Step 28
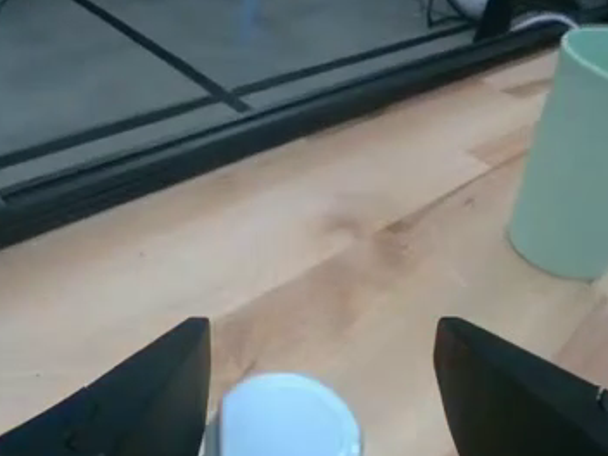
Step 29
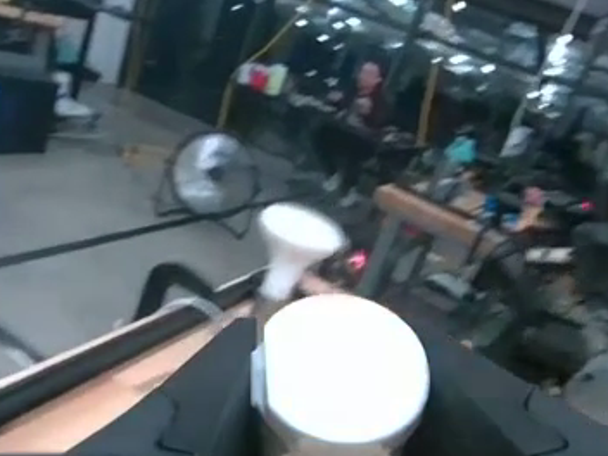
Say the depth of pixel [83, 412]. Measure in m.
I'd estimate 0.468 m.

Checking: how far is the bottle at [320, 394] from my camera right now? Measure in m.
About 0.079 m.

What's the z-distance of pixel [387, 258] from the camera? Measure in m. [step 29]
Somewhere near 2.113 m.

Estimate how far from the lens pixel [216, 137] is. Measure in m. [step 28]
It's roughly 0.333 m from the lens.

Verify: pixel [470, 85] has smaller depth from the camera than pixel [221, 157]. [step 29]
nope

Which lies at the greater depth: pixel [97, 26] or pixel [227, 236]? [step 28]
pixel [97, 26]

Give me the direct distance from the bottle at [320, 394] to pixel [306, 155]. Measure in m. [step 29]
Roughly 4.576 m.

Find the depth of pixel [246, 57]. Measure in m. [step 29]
The depth is 4.833 m.

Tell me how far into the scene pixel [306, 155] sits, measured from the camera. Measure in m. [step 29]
4.613 m, roughly.

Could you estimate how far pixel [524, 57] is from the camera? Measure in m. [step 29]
Its depth is about 4.124 m.

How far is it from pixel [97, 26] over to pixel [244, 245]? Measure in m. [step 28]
Roughly 2.757 m.

